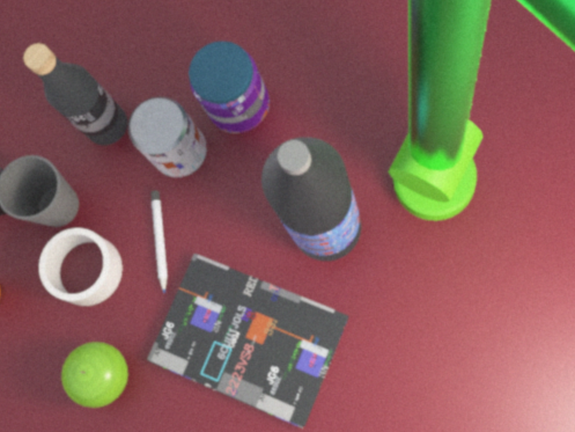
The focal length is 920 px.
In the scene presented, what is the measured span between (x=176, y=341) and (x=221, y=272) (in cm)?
10.1

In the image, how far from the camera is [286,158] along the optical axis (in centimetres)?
86.6

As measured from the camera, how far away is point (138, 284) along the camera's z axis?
1.184 m

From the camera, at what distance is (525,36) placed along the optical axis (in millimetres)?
1186

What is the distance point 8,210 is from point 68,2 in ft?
1.099

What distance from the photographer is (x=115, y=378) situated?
110.2 cm

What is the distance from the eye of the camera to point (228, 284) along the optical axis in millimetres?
1153

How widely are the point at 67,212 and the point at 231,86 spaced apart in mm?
277

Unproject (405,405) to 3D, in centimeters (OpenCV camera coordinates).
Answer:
(14.1, 22.7, 110.1)

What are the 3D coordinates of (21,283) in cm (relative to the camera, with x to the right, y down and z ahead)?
(-34.7, 8.7, 120.7)

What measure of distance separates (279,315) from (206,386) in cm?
12.3

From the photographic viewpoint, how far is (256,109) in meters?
1.163

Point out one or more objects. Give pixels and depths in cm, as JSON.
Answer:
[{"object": "bottle", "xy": [78, 96], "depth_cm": 109.1}, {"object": "can", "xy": [167, 136], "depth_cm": 110.6}]

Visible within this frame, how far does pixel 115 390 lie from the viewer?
1106 millimetres

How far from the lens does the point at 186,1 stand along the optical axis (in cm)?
126.7
